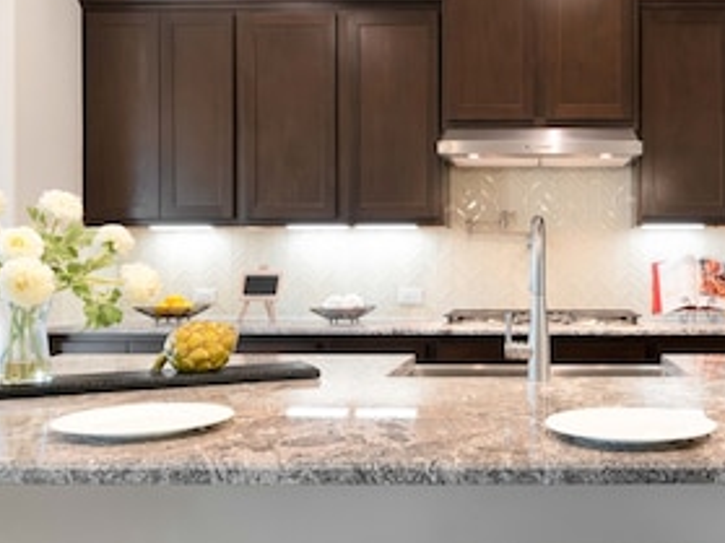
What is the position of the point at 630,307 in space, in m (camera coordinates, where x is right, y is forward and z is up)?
(1.37, 3.74, -0.19)

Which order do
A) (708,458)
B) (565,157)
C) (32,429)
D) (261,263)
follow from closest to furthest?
(708,458)
(32,429)
(565,157)
(261,263)

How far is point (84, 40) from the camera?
406cm

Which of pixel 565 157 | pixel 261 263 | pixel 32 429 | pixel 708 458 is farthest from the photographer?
pixel 261 263

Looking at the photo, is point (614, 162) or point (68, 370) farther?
point (614, 162)

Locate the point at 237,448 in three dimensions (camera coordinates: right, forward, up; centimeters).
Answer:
(-17, 120, -26)

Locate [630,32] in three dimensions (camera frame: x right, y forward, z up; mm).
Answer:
(1209, 3290, 1087)

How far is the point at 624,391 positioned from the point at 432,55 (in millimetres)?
2442

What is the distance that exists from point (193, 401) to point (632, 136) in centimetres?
239

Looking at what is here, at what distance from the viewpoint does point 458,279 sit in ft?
13.0

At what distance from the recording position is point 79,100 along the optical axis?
4.06 m

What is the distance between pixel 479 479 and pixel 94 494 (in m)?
0.90

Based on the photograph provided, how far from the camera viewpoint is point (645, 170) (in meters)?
3.41

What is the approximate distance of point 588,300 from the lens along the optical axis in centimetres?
379

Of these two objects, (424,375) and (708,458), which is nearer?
(708,458)

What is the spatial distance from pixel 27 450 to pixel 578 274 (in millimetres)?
2996

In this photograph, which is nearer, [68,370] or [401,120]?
[68,370]

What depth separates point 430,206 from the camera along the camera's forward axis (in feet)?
12.0

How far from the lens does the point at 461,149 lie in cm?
343

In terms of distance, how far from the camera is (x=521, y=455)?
1.06m

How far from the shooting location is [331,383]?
1.80 m

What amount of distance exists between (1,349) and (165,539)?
558 mm

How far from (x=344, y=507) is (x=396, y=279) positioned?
2.54 metres
